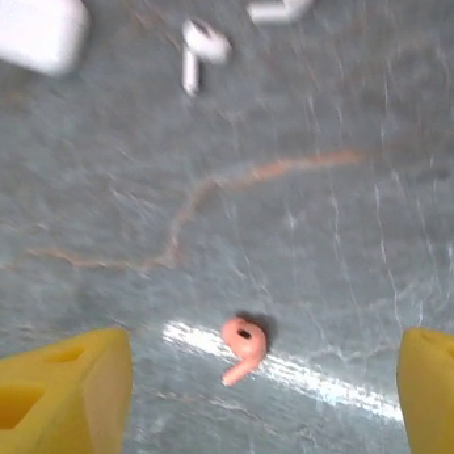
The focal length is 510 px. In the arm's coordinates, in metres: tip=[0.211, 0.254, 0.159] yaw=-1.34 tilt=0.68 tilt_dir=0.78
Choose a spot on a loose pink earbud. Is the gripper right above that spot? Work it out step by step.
Loose pink earbud: at (244, 348)
Spot straight below the gripper: (387, 274)
Offset right in the image ≈ -0.060 m
Offset up in the image ≈ -0.033 m
Image right, in the arm's axes = (cos(yaw), sin(yaw)) = (cos(-1.34), sin(-1.34)) = (0.229, -0.973)
Image up, in the arm's axes = (-sin(yaw), cos(yaw)) = (0.973, 0.229)
Move = offset right · image right + offset up · image up = -0.060 · (0.229, -0.973) + (-0.033) · (0.973, 0.229) = (-0.046, 0.051) m
Goal = tip + move = (0.211, 0.254) + (-0.046, 0.051) = (0.165, 0.305) m
Length of the move = √((-0.046)² + 0.051²) = 0.069 m
Lined up (within 0.02 m)? 0.069 ≥ 0.02, so no
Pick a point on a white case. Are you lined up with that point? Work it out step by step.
White case: at (34, 25)
Spot straight below the gripper: (387, 274)
Offset right in the image ≈ -0.171 m
Offset up in the image ≈ 0.123 m
Image right, in the arm's axes = (cos(yaw), sin(yaw)) = (cos(-1.34), sin(-1.34)) = (0.229, -0.973)
Image up, in the arm's axes = (-sin(yaw), cos(yaw)) = (0.973, 0.229)
Move = offset right · image right + offset up · image up = -0.171 · (0.229, -0.973) + 0.123 · (0.973, 0.229) = (0.081, 0.195) m
Goal = tip + move = (0.211, 0.254) + (0.081, 0.195) = (0.292, 0.449) m
Length of the move = √(0.081² + 0.195²) = 0.211 m
Lined up (within 0.02 m)? 0.211 ≥ 0.02, so no
